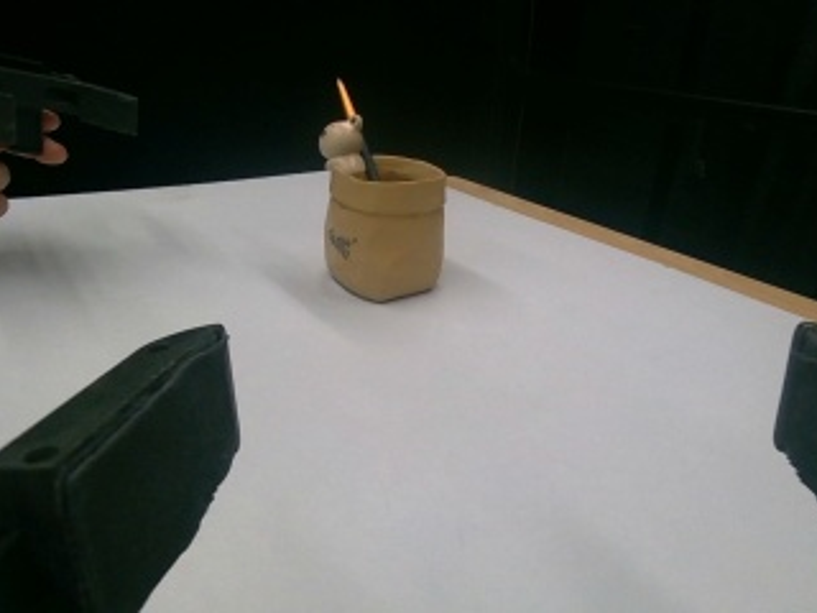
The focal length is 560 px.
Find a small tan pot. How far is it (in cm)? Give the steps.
Location: (384, 213)
Edges: (325, 226), (442, 230)
Apparent size = √((442 - 325)² + (230 - 226)²) = 117 px
Real size ≈ 7.5 cm
Distance from the camera = focal length · real size / apparent size = 560 · 7.5 / 117 = 35.9 cm
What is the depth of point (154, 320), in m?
0.310
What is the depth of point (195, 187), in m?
0.553
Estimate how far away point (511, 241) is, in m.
0.484
